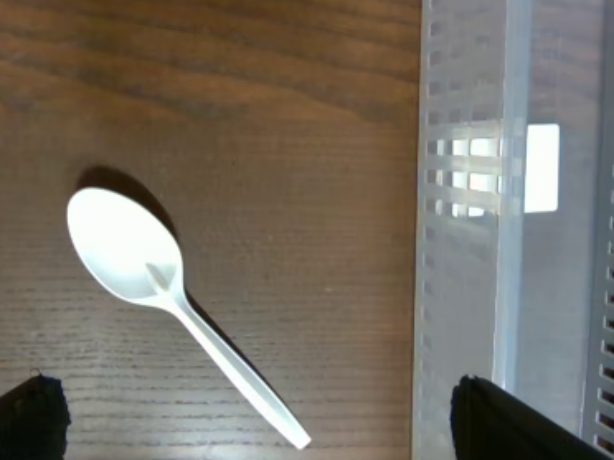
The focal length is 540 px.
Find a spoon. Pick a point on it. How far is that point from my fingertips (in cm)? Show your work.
Where the fingertips would meet: pixel (248, 406), depth ≈ 9.5 cm
Spoon: pixel (126, 246), depth ≈ 23.9 cm
Ahead = object depth - fingertip depth = 23.9 - 9.5 = 14.4 cm
Right of the fingertips ≈ -5.6 cm
Down from the fingertips ≈ -2.1 cm
Distance = √(ahead² + right² + down²) = √(14.4² + (-5.6)² + (-2.1)²) = 15.6 cm
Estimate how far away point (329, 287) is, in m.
0.268
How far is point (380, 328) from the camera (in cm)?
27.6
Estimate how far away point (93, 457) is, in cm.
25.8
